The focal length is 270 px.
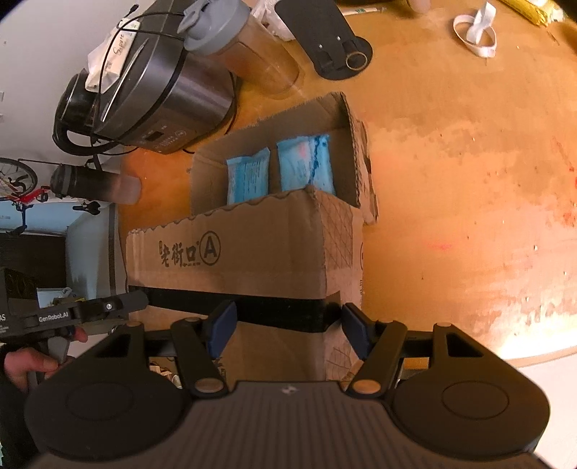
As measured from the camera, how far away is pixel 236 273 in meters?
0.14

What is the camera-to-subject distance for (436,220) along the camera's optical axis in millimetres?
252

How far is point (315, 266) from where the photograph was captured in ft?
0.39

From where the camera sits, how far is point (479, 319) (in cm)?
22.0

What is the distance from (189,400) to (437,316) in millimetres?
272

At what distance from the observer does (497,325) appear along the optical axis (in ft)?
0.68

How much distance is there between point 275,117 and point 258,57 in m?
0.09

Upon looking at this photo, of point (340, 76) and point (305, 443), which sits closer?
point (305, 443)

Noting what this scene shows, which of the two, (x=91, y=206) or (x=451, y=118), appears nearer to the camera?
(x=451, y=118)

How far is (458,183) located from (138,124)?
0.42 metres

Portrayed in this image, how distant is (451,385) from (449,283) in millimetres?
232

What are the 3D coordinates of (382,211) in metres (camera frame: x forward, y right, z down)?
(0.285, 0.107, -0.035)

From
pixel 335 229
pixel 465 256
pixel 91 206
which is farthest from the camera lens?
pixel 91 206

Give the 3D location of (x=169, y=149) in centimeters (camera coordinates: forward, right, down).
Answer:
(42.0, -20.7, -16.5)

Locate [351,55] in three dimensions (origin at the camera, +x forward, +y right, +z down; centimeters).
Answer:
(26.0, 7.8, -22.7)

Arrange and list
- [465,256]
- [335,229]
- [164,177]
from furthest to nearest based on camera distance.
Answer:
1. [164,177]
2. [465,256]
3. [335,229]

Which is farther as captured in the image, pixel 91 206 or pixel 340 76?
pixel 91 206

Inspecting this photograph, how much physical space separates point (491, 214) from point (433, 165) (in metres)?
0.08

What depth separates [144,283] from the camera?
0.659 feet

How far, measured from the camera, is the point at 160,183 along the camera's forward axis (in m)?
0.52

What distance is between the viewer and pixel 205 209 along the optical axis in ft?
1.19

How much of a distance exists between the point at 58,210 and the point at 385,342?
4.27 metres

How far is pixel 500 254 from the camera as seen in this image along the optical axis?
0.21 metres
